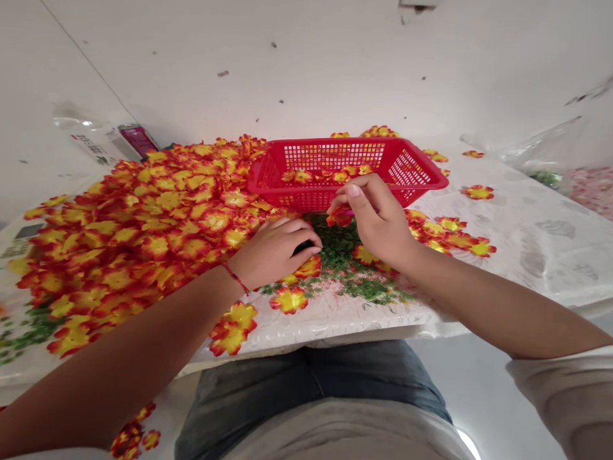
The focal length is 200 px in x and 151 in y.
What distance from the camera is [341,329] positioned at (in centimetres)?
26.7

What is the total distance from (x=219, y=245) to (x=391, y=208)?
0.263m

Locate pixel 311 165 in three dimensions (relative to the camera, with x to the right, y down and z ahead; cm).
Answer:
(1.3, -24.8, 57.5)

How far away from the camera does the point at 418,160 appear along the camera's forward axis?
392 millimetres

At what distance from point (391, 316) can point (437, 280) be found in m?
0.096

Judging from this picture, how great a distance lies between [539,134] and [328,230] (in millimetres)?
1066

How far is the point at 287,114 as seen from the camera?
58.9cm

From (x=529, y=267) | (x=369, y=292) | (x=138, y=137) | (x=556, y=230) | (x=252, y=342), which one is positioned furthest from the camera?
(x=138, y=137)

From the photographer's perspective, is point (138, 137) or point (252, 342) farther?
point (138, 137)

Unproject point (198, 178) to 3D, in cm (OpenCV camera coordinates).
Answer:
(-20.1, -12.9, 37.7)

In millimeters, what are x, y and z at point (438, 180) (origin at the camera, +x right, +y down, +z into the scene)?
(225, -113, 337)

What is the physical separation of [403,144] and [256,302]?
517 millimetres

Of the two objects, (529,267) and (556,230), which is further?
(556,230)

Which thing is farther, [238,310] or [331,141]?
[331,141]

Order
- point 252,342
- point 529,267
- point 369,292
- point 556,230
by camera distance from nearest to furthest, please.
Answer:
point 252,342
point 369,292
point 529,267
point 556,230

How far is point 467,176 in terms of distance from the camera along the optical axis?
0.507 meters

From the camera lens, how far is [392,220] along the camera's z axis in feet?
0.735

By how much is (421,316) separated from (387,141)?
0.478m

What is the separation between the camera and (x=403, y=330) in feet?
1.394

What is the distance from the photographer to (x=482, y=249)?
1.120 feet

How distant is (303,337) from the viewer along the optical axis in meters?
0.265

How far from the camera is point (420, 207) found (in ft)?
1.419

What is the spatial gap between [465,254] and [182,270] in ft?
1.482
